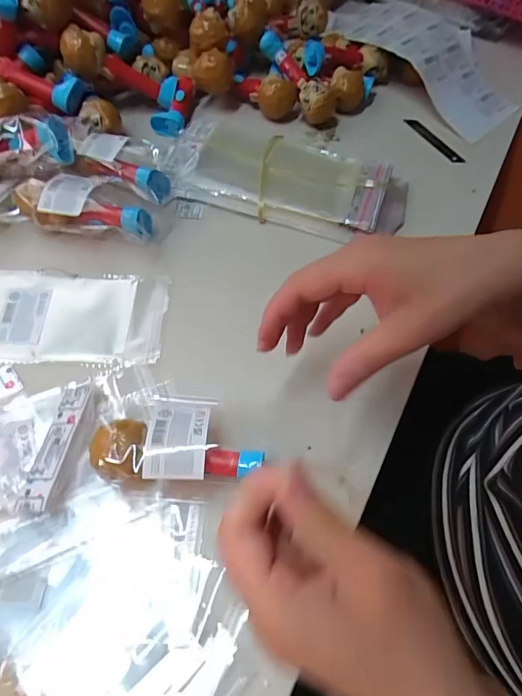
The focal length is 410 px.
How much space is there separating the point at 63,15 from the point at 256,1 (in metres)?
0.24

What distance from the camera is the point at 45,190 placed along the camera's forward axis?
1.308ft

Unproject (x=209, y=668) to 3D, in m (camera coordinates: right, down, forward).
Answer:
(-0.032, 0.203, 0.249)

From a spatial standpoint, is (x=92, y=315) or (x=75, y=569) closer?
(x=75, y=569)

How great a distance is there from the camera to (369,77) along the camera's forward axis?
54.4 cm

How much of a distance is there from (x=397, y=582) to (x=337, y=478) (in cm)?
15.4

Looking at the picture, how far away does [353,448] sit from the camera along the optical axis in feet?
1.05

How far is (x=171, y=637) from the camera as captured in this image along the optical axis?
0.848 feet

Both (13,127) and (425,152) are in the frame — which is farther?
(425,152)

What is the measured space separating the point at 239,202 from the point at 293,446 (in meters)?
0.27

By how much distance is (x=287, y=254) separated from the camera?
46.3 cm

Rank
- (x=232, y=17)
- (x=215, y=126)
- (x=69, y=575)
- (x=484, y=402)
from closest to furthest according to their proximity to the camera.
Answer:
(x=69, y=575)
(x=484, y=402)
(x=215, y=126)
(x=232, y=17)

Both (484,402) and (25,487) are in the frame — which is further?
(484,402)

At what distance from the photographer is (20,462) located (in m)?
0.31

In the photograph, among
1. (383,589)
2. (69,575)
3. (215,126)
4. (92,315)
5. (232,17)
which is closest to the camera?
(383,589)

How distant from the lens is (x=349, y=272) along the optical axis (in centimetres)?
22.8

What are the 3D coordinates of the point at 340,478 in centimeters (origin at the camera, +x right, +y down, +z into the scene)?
(6.3, 10.3, 31.3)

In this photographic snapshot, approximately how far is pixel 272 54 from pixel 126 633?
0.64m

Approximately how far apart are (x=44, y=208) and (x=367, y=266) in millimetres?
315

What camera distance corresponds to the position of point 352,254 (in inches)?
9.00

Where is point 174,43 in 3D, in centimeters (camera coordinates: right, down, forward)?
(-11.2, -39.7, 55.5)

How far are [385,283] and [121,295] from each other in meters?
0.26

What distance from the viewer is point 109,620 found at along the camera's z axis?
0.867ft
